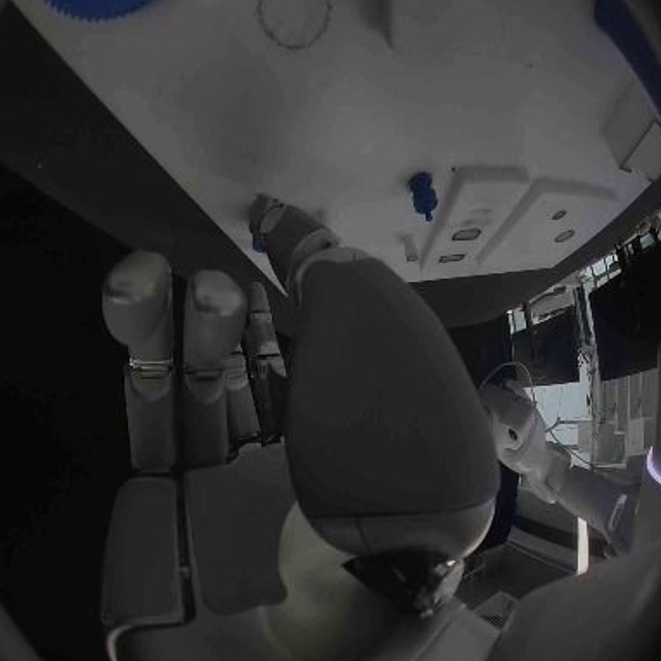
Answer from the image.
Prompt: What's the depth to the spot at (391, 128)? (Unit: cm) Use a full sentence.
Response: The spot at (391, 128) sits 9.1 cm from the camera.

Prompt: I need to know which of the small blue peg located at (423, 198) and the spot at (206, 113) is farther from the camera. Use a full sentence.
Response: Comparing the small blue peg located at (423, 198) with the spot at (206, 113), the object at greater depth is the small blue peg located at (423, 198).

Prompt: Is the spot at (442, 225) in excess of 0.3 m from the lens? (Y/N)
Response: N

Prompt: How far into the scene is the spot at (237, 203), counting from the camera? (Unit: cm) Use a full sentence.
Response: From the viewpoint of this photo, the spot at (237, 203) is 12.9 cm away.

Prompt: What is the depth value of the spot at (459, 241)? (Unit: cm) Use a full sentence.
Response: The camera sees the spot at (459, 241) at a depth of 17.5 cm.

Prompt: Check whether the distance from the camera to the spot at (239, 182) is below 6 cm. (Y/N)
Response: N

